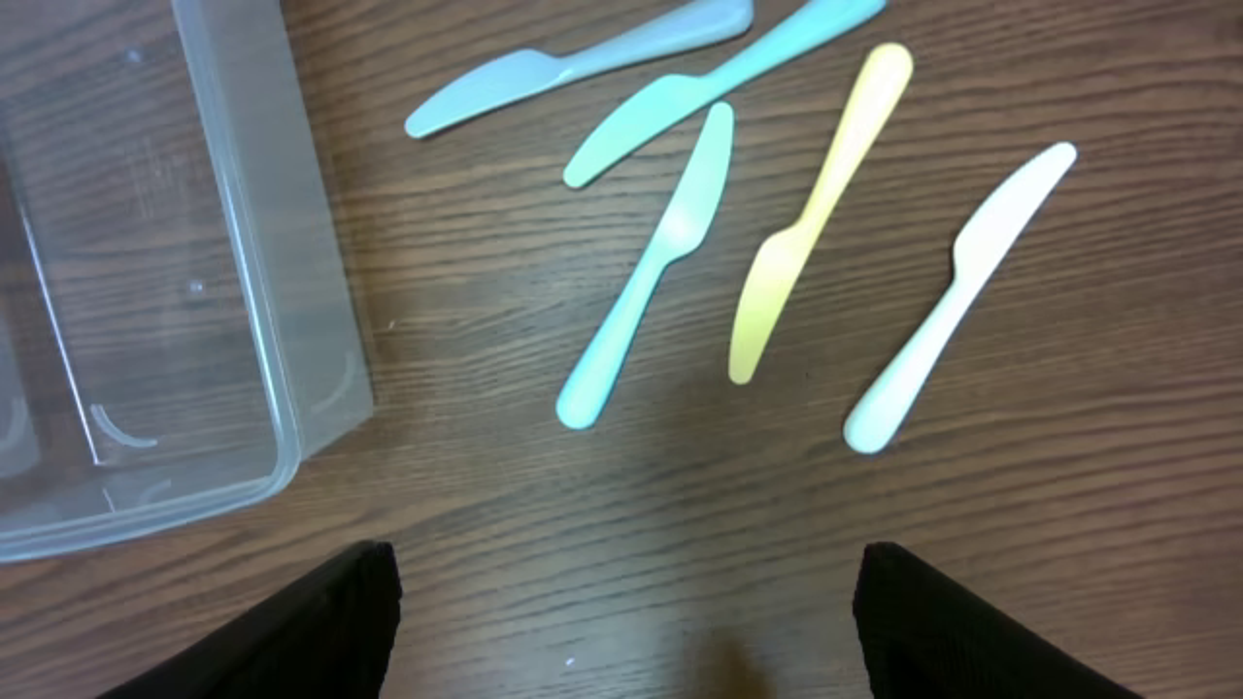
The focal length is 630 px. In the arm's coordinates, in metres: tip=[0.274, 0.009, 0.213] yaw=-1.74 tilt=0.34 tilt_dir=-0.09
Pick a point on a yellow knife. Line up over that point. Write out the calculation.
Yellow knife: pixel (779, 263)
Spot straight below the gripper: (631, 375)
Offset right in the picture ≈ 0.071 m
Offset up in the picture ≈ 0.056 m
Picture right, in the arm's axes = (cos(yaw), sin(yaw)) = (cos(-1.74), sin(-1.74)) = (-0.168, -0.986)
Picture up, in the arm's axes = (-sin(yaw), cos(yaw)) = (0.986, -0.168)
Move = offset right * picture right + offset up * picture up = 0.071 * (-0.168, -0.986) + 0.056 * (0.986, -0.168) = (0.043, -0.079) m
New position = tip + move = (0.274, 0.009) + (0.043, -0.079) = (0.317, -0.070) m
Length of the move = sqrt(0.043^2 + (-0.079)^2) = 0.090 m
Lined up before moving (within 0.02 m)? 0.090 >= 0.02, so no
